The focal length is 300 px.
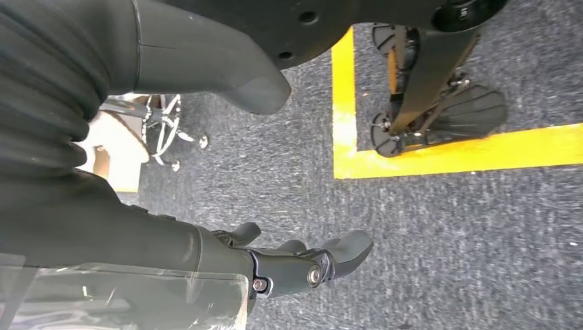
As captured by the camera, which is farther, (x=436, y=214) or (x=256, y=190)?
(x=256, y=190)

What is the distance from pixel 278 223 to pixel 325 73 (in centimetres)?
39.1

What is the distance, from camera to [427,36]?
0.246 metres

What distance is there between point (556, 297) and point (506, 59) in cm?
36.2

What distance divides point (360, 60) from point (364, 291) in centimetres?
48.8

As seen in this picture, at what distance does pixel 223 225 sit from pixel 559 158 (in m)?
0.792

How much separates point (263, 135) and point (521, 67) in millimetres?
577

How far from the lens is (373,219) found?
0.596 metres

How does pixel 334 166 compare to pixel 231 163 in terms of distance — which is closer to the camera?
pixel 334 166

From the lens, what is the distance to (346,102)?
66.6cm

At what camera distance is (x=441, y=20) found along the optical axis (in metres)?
0.222

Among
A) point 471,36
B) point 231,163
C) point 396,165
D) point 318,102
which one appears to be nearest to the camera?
point 471,36

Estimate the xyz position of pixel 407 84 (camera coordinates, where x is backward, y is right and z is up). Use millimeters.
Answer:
(-329, 130, 94)

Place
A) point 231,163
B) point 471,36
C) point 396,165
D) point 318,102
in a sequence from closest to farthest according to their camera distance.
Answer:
1. point 471,36
2. point 396,165
3. point 318,102
4. point 231,163

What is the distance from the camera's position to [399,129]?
0.497 meters

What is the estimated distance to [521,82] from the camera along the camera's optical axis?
0.457 meters

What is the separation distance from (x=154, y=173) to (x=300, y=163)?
0.786 metres

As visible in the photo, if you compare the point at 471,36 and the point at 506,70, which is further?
the point at 506,70

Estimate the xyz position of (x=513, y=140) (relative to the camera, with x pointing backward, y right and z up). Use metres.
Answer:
(-0.458, 0.348, 0.044)

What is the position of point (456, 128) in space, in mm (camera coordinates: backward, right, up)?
(-492, 278, 68)

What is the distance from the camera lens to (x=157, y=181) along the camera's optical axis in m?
1.219

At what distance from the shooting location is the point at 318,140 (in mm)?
705

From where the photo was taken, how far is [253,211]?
831 millimetres
